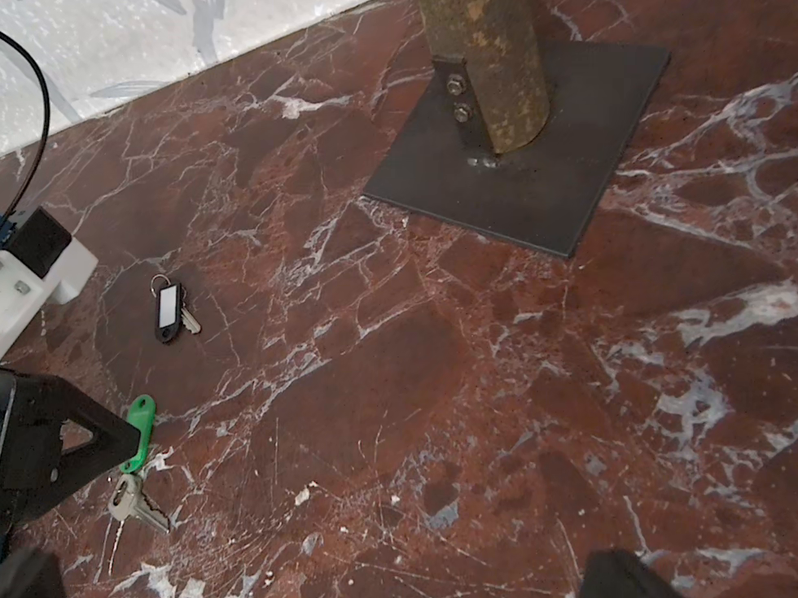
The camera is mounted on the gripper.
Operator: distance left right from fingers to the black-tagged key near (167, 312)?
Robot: left by 11.6 cm
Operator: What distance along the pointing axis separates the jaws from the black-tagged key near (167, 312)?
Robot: 28.4 cm
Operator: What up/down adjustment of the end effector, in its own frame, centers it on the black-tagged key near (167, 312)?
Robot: down by 12.8 cm
